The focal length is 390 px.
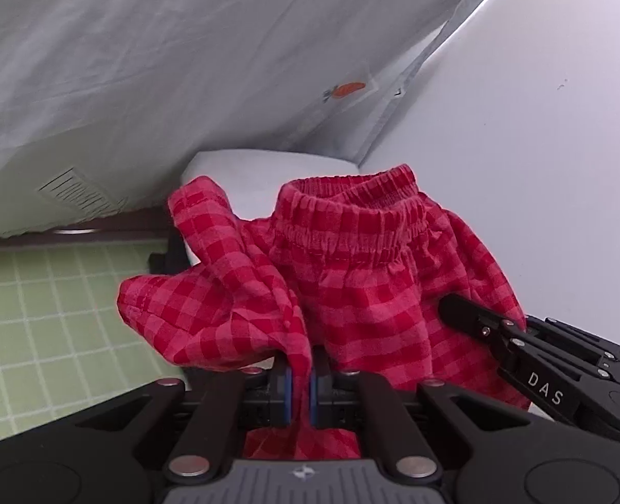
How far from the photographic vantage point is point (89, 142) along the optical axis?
26.7 cm

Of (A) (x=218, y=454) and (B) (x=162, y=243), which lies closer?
(A) (x=218, y=454)

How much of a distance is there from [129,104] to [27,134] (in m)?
0.086

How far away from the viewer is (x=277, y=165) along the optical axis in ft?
1.438

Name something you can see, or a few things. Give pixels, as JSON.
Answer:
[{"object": "red checked cotton shorts", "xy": [354, 279]}]

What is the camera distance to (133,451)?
0.060m

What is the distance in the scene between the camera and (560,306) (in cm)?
35.1

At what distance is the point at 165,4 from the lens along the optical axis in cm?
22.6

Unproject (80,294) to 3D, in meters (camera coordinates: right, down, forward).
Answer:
(-0.236, 0.041, 0.347)

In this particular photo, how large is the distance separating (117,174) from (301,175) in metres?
0.208

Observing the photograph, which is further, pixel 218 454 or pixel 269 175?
pixel 269 175

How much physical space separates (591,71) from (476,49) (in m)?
0.146

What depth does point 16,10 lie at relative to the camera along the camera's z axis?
6.64 inches

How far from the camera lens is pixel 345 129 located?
48.8 centimetres

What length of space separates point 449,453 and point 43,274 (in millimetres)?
406

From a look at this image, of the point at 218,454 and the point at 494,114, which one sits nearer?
the point at 218,454

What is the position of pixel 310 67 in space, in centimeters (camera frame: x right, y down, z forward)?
(0.1, -19.1, 36.8)

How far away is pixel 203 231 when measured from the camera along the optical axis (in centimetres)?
15.2
